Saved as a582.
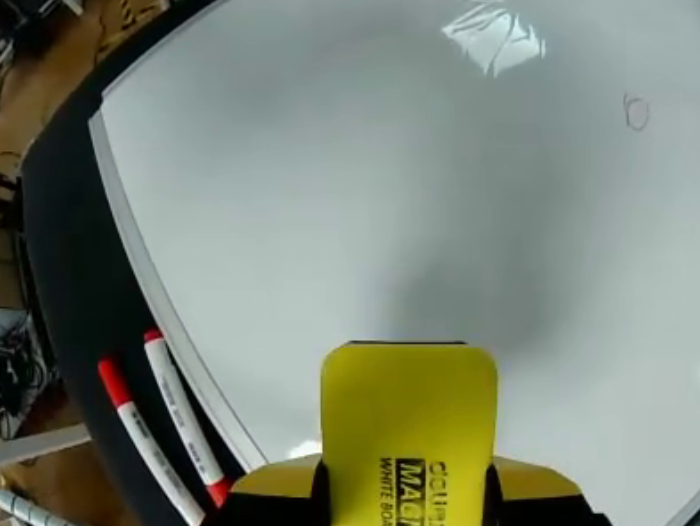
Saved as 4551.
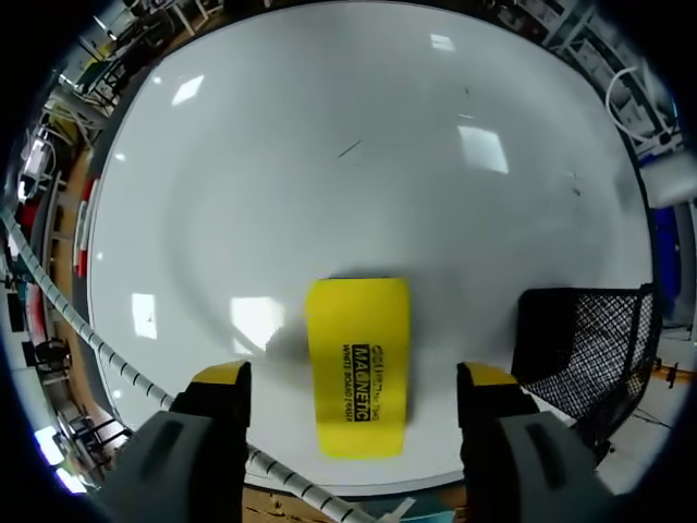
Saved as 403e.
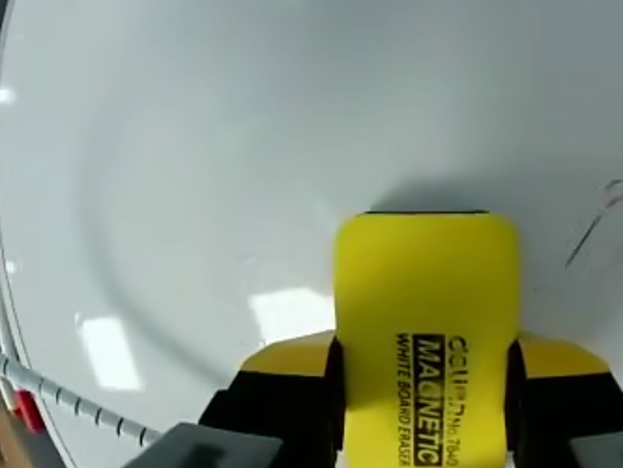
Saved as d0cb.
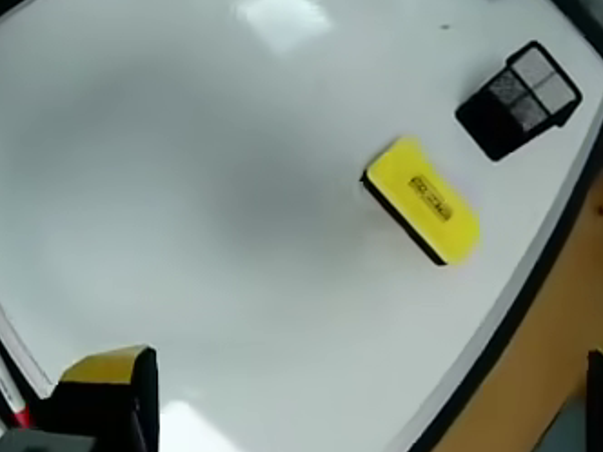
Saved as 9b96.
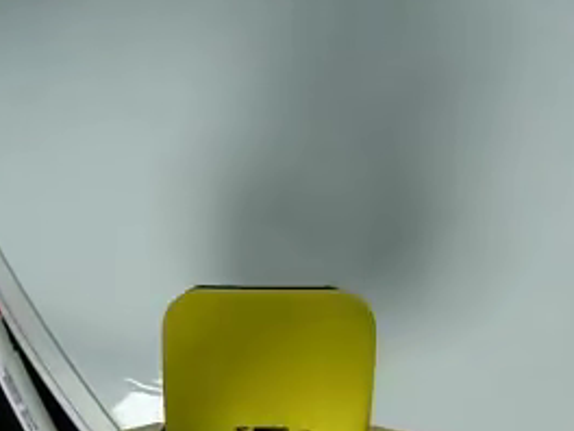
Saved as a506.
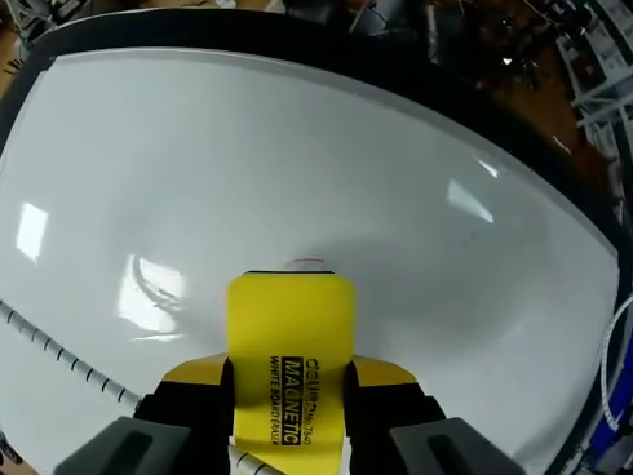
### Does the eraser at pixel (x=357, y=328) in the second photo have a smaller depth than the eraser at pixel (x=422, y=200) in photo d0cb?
yes

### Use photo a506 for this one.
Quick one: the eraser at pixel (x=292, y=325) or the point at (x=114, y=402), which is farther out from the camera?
point at (x=114, y=402)

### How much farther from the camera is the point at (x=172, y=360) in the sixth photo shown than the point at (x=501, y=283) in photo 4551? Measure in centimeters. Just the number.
2.6

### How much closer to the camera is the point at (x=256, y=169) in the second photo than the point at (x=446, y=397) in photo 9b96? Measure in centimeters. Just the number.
5.8

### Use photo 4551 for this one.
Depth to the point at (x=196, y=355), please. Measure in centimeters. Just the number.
13.1

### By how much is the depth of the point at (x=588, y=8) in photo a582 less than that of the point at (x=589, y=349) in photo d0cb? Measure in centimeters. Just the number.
100.8

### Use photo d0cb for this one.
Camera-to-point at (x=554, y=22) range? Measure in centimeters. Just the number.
47.6

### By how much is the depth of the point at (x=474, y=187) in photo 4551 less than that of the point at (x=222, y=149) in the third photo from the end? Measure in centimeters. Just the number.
17.1

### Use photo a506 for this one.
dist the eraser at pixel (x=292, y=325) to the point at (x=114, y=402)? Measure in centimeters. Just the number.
19.4

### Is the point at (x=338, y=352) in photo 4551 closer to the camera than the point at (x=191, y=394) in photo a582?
yes

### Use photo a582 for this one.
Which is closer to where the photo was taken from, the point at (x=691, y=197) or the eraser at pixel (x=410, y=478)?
eraser at pixel (x=410, y=478)

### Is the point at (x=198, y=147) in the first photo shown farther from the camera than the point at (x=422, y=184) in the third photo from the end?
no

